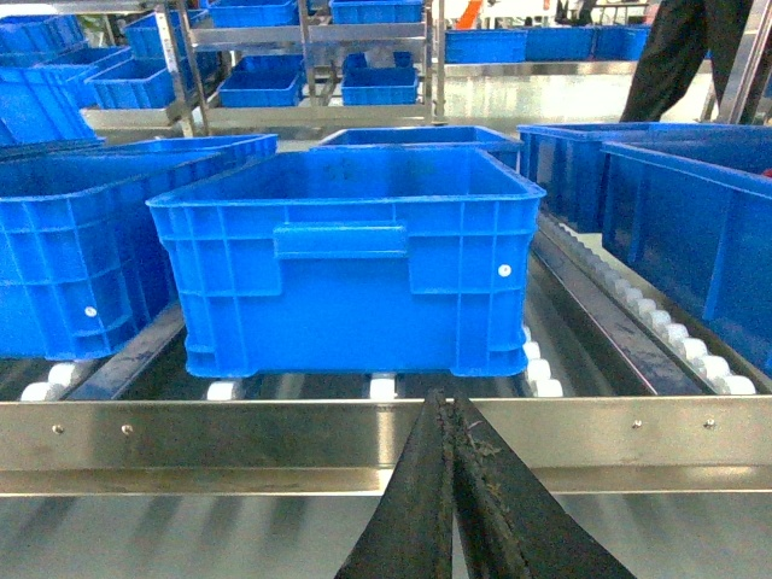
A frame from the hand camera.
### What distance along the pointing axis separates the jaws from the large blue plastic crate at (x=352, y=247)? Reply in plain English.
I'd say 26.3 cm.

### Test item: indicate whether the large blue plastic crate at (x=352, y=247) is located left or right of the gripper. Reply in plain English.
Pretty sure it's left.

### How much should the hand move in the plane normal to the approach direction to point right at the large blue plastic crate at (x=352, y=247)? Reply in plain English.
Move the gripper 4.6 cm to the left and 8.0 cm down.

